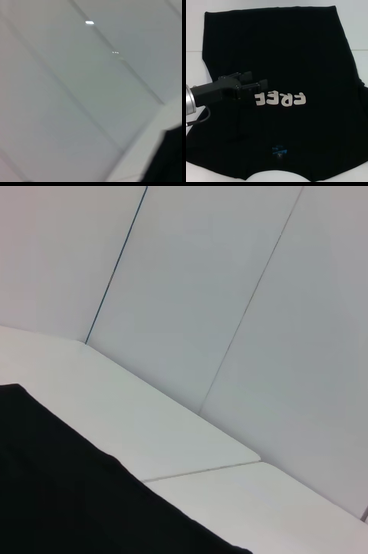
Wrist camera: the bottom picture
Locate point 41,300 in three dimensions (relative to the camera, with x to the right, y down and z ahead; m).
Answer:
(-0.332, -0.164, 1.091)

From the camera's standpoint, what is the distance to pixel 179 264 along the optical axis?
1.106 meters

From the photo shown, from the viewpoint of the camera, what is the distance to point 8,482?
0.470 m

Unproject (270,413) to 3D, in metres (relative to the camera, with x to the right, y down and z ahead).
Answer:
(0.175, 0.088, 0.949)

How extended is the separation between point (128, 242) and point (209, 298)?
0.289 m

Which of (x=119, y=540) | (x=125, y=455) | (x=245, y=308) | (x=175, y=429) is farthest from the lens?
(x=245, y=308)

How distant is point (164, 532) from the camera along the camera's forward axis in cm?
50.1

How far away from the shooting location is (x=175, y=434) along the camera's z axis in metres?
0.846

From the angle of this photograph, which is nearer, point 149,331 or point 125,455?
point 125,455

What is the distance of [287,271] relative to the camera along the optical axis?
0.960 meters

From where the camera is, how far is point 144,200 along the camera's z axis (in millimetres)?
1168

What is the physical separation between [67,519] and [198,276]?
733mm

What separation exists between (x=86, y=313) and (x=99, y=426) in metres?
0.554

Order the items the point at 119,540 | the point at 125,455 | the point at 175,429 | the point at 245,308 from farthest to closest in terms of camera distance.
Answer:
the point at 245,308, the point at 175,429, the point at 125,455, the point at 119,540

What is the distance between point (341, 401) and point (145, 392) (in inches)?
16.05

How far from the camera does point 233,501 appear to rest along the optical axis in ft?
2.206

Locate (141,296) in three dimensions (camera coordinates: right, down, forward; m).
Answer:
(-0.106, -0.184, 1.161)

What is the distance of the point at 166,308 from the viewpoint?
1118 millimetres

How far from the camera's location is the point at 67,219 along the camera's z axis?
1.046 m

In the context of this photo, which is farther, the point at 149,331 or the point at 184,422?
the point at 149,331

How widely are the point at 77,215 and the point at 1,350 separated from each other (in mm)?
374

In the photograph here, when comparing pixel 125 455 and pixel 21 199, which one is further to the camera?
pixel 21 199

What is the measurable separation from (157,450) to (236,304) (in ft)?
1.387
